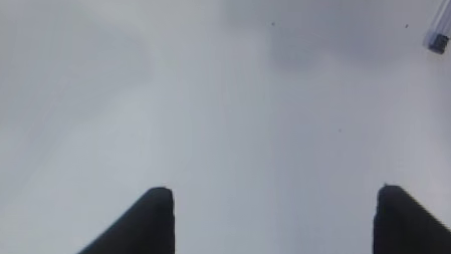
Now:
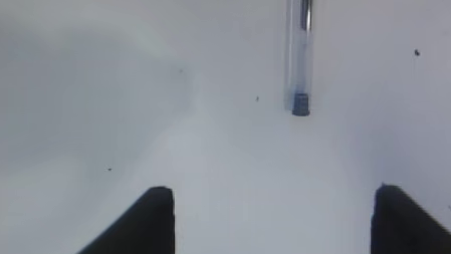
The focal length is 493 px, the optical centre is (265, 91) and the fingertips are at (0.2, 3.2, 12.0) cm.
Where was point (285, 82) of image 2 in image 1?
[434, 22]
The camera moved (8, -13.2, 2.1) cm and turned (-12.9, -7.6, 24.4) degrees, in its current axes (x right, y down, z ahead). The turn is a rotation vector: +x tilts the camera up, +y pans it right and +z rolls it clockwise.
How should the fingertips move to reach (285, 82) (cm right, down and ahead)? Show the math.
Same point in image 1: (434, 22)
Lens distortion: small
With the camera's turn undone = (434, 22) rotated by (12.9, 7.6, -24.4) degrees = (450, -190)
Disparity in y = -190 - 82 = -272 px
Pixels from centre = -190 - 91 = -281 px
Depth = (focal length * move down - pixels from centre * move ahead) / disparity = (493 * (-13.2) - (-281) * 2.1) / (-272) = (-6507.6 - (-590.1)) / (-272) = -5917.5 / (-272) = 21.8 cm
Right of the camera = (x - centre x) * depth / focal length = (285 - 265) * 21.8 / 493 = 0.9 cm
Down from the camera = (y - centre y) * depth / focal length = (82 - 91) * 21.8 / 493 = -0.4 cm
From the fingertips = (right, down, depth) - fingertips = (0.9, -0.4, 21.8) - (0.2, 3.2, 12.0) = (0.7, -3.6, 9.8) cm
Would closing now pinch that exact spot? no
